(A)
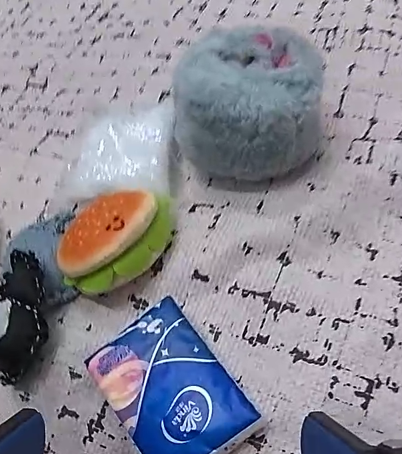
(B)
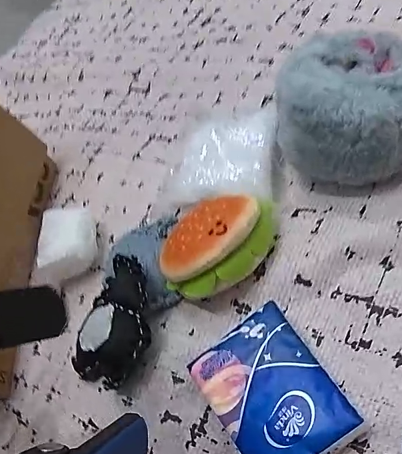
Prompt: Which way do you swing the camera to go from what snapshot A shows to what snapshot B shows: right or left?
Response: left

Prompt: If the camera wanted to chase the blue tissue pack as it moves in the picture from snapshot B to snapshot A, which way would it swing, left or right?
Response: left

